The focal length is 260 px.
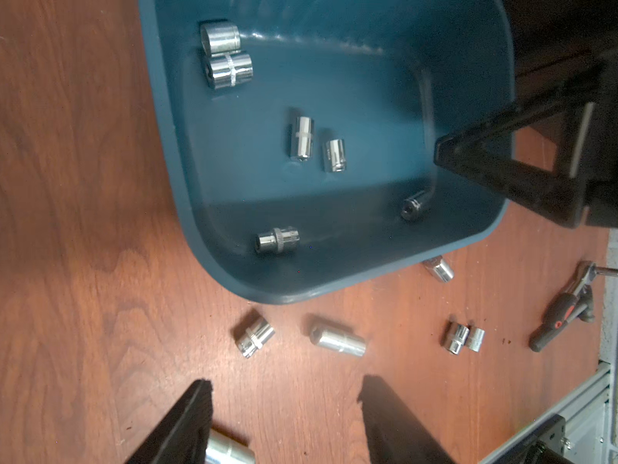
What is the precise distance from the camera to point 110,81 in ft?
0.45

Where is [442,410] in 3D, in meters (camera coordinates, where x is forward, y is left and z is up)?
(0.304, -0.151, -0.191)

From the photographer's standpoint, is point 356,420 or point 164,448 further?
point 356,420

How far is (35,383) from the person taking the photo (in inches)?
5.06

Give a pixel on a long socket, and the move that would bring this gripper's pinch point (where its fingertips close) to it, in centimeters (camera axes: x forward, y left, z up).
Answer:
[337, 342], offset (11.1, -2.9, -2.9)

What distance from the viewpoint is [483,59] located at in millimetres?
212

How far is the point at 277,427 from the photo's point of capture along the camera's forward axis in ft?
0.67

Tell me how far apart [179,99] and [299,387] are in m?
0.21

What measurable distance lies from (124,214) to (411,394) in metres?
0.30

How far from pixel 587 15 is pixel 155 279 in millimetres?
337

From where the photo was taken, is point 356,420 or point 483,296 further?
point 483,296

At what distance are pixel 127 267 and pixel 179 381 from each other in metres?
0.08

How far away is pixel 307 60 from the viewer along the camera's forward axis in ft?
0.63

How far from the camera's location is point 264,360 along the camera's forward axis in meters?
0.19

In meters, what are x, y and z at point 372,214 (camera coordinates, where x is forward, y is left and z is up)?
(0.227, -0.053, 0.014)

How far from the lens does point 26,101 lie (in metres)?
0.12

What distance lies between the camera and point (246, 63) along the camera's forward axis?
0.513 ft

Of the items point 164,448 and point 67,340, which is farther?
point 67,340
